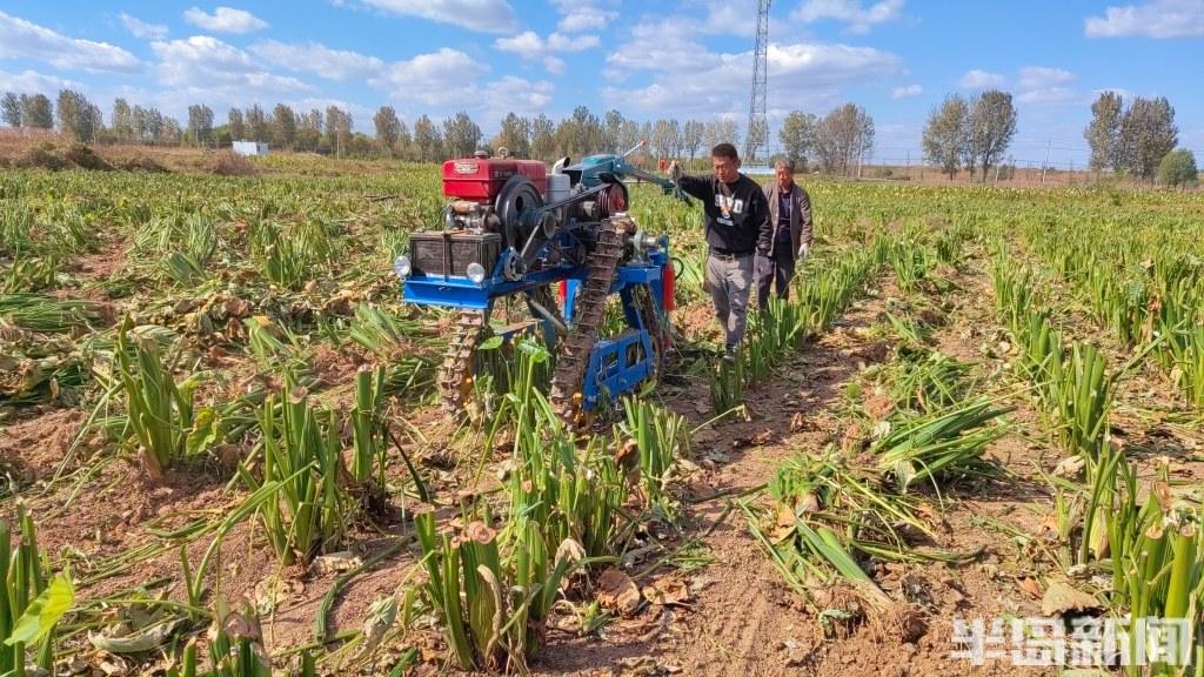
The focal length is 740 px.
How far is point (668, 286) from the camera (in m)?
4.879
